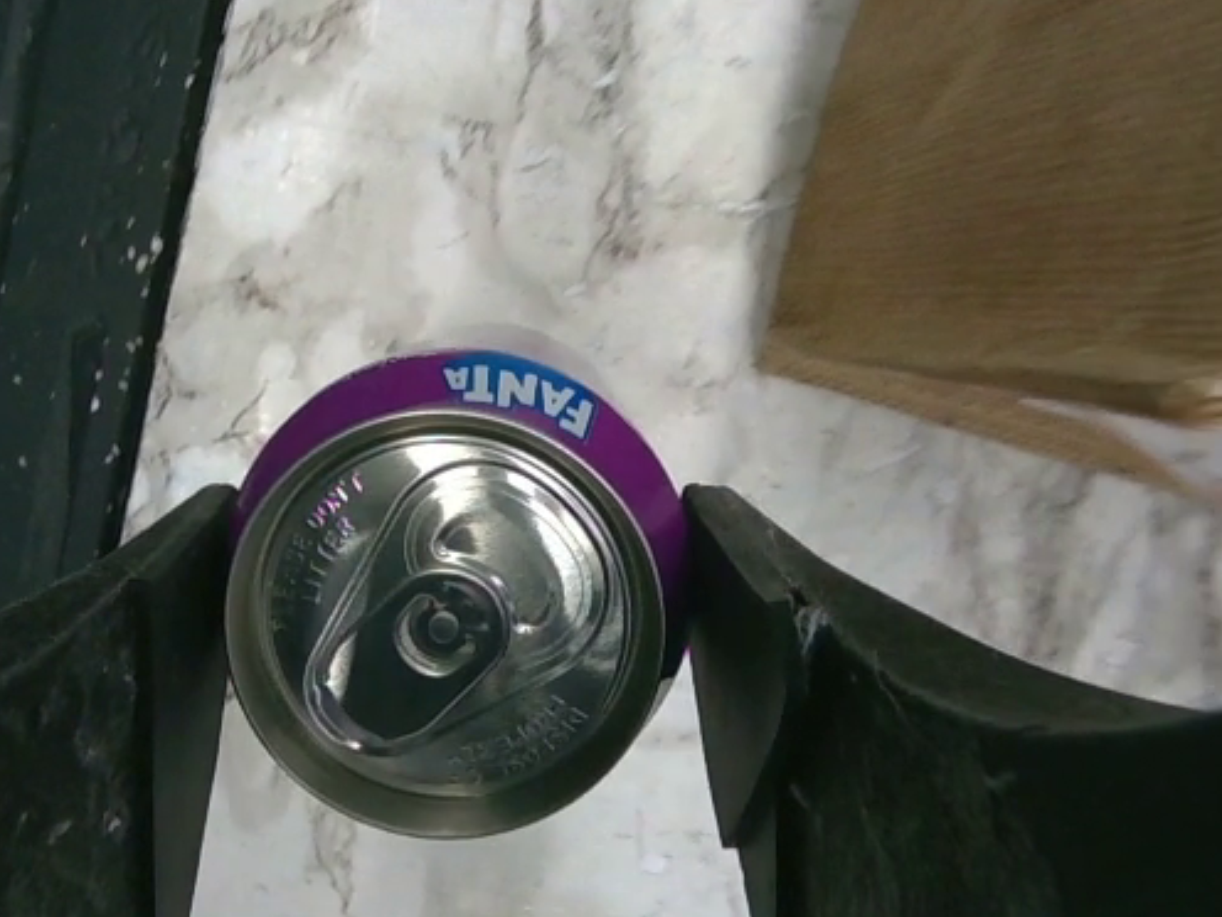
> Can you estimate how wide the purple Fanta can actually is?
2.3 inches
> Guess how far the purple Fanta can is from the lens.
4.7 inches
